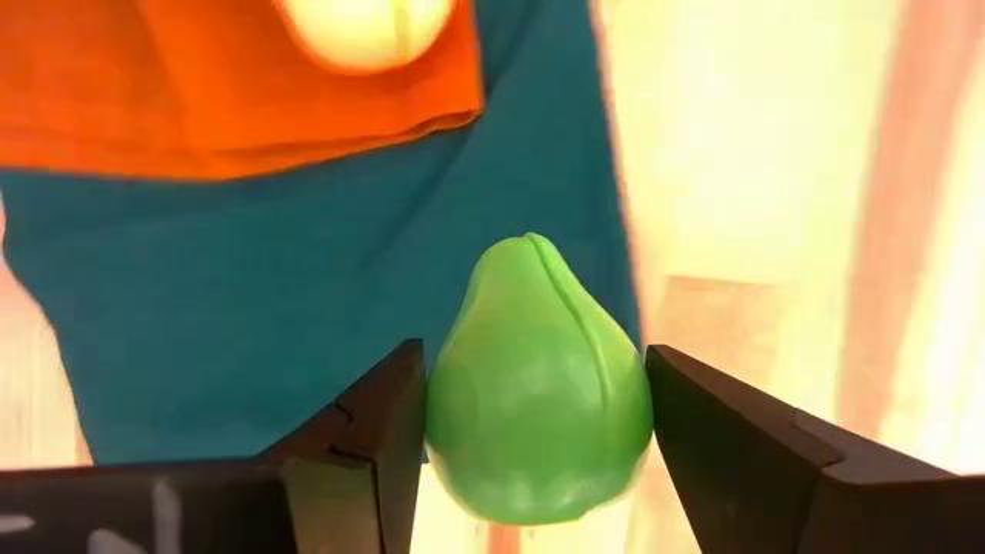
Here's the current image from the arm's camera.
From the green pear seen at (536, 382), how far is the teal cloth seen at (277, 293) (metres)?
Just about 0.129 metres.

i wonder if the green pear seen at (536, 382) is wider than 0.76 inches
yes

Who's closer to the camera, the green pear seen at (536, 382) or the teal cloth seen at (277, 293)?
The green pear is in front.

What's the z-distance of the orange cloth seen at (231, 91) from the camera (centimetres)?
About 16.2 centimetres from the camera.

